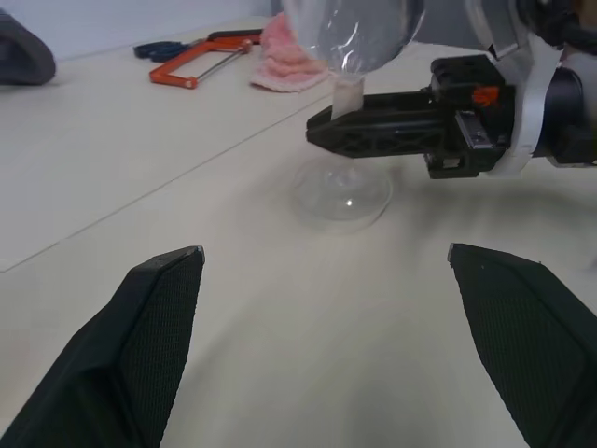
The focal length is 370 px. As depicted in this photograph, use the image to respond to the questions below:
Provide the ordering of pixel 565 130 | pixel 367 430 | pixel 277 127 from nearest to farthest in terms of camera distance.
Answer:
pixel 367 430 < pixel 565 130 < pixel 277 127

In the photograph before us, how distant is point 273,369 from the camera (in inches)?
6.24

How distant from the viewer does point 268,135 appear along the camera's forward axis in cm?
33.7

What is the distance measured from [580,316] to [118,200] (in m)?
0.26

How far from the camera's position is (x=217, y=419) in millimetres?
142

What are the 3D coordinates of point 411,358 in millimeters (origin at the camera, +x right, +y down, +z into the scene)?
(49, 58, 162)

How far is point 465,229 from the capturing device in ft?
0.76

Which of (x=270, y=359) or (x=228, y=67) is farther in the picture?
(x=228, y=67)

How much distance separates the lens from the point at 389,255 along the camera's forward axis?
213 mm

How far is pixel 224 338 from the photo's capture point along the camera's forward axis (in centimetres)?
17.1

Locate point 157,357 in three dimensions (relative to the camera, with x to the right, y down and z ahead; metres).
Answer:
(-0.027, 0.025, 0.070)

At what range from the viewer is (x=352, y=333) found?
6.79 inches

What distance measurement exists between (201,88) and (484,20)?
0.35m

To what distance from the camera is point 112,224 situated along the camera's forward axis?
23.6cm

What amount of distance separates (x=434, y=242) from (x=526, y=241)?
0.181 feet

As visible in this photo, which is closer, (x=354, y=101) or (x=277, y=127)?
(x=354, y=101)

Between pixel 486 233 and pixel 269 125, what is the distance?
8.60 inches

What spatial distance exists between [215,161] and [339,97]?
0.14 metres

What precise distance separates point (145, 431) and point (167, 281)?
28 millimetres

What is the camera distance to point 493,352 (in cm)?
8.2

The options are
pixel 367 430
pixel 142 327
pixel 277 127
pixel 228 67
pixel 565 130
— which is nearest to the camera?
pixel 142 327

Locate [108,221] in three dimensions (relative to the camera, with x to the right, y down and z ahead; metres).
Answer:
(-0.124, -0.003, 0.238)

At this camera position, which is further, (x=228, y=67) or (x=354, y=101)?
(x=228, y=67)
